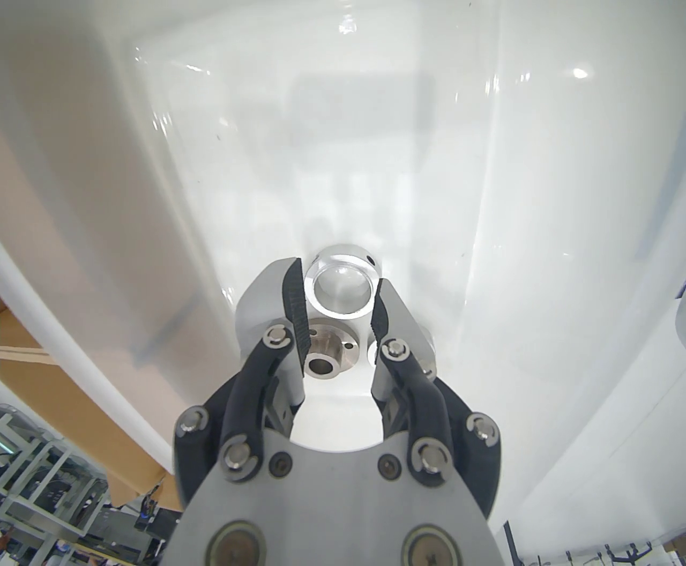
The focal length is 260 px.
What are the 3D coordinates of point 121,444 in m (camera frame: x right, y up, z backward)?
(-0.285, -0.211, -0.320)

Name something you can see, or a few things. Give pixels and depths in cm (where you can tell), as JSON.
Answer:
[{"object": "silver ring", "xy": [340, 287]}, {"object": "flanged metal hub", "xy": [321, 358], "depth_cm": 19.2}, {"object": "clear plastic tray", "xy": [525, 225]}]

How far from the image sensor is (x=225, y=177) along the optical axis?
0.14 metres

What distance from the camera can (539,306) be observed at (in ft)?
0.55

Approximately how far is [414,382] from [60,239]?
0.14 meters

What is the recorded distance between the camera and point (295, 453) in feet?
0.20

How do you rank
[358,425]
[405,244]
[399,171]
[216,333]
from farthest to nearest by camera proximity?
[358,425]
[216,333]
[405,244]
[399,171]

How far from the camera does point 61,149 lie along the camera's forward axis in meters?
0.09

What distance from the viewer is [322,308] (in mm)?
170

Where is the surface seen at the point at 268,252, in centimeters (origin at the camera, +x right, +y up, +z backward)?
(-4.3, 2.3, -16.8)

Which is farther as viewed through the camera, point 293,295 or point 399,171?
point 399,171

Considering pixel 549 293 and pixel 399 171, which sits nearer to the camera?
pixel 399 171

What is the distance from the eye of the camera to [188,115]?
0.425 ft

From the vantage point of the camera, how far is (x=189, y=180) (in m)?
0.15

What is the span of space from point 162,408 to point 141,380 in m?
0.02

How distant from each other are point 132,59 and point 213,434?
17.5 cm

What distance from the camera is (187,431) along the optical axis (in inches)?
2.69

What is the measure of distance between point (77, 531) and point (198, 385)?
4.49m
